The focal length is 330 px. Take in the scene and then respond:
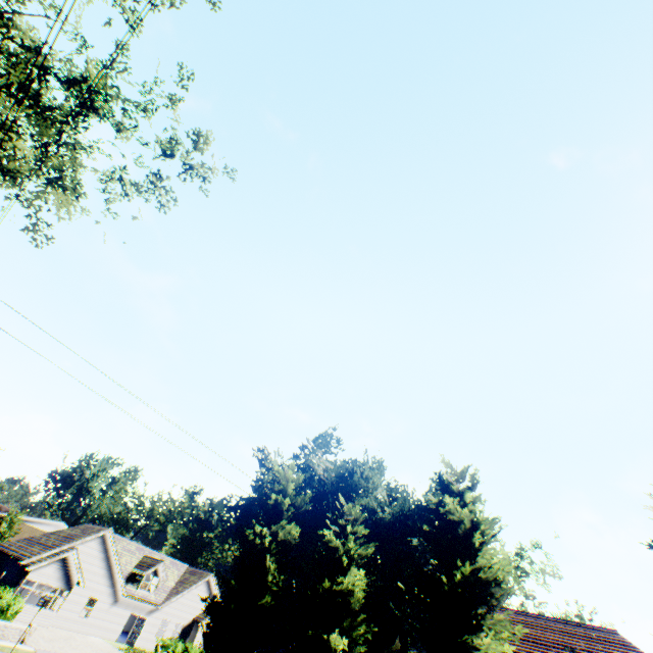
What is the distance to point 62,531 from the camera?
35125 millimetres

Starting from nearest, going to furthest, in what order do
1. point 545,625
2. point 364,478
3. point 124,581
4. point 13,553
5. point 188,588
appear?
point 545,625 → point 364,478 → point 13,553 → point 124,581 → point 188,588

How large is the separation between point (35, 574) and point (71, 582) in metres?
3.21

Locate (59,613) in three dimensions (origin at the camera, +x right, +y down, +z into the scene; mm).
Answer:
(-24081, 25923, 29469)

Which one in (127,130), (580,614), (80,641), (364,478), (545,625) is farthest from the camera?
(580,614)

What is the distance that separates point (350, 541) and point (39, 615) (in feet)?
111

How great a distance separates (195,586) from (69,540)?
15719 millimetres

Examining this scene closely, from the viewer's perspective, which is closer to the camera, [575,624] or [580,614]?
[575,624]

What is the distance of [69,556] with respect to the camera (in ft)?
98.7

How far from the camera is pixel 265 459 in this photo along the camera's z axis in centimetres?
2139

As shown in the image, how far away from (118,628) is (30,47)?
152ft

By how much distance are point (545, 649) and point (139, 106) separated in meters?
25.1

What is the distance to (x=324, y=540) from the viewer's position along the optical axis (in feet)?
40.9

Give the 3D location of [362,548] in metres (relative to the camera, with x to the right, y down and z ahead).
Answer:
(1.49, 9.12, 13.41)

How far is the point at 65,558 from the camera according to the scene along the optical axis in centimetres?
2983

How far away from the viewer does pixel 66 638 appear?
26.5 meters

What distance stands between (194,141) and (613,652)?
26336mm

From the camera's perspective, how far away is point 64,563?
29.7 meters

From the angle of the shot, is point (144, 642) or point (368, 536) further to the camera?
point (144, 642)

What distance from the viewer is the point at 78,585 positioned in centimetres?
3092

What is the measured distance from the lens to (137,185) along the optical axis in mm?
13625

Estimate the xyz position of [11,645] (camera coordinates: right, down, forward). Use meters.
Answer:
(-18.77, 19.01, 19.47)
